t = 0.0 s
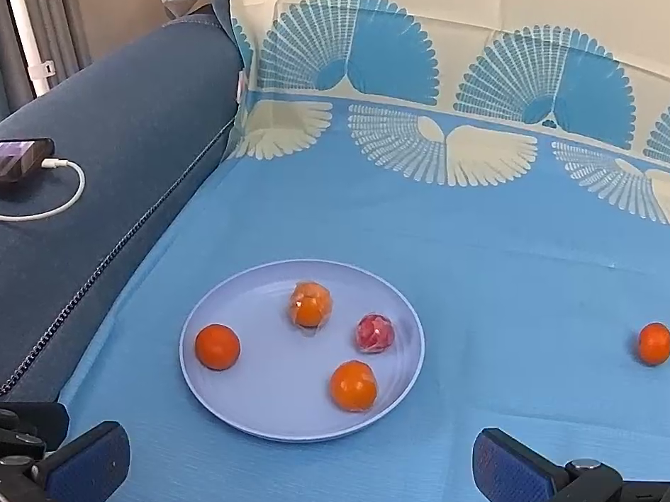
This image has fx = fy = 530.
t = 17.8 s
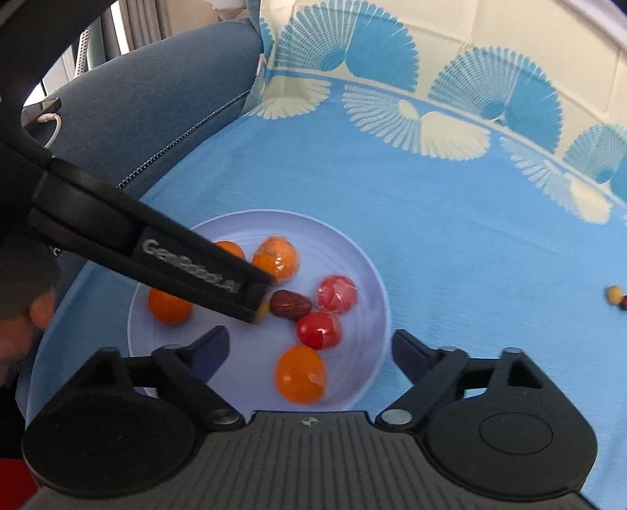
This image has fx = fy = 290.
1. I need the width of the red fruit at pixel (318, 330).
Looks like 1.2 inches.
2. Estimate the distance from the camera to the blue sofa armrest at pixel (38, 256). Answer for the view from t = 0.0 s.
It's roughly 16.0 inches from the lens.
